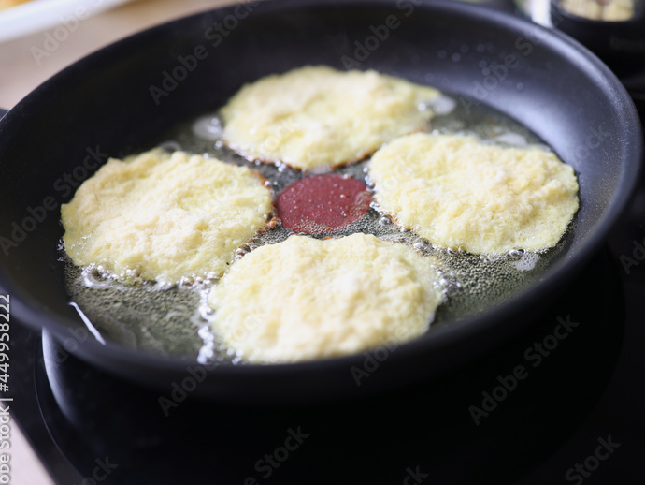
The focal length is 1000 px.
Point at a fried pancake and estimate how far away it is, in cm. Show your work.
Position in the image: (322, 299)
Endpoints: (214, 312), (435, 284)
Size in the image = sqrt((435 - 214)^2 + (312 - 284)^2) = 223 px
Actual size: about 9.0 cm
Distance from the camera = focal length * actual size / size in the image = 1000 * 9.0 / 223 = 40.4 cm
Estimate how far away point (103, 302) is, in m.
0.42
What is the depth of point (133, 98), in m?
0.51
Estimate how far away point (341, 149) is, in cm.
50.6
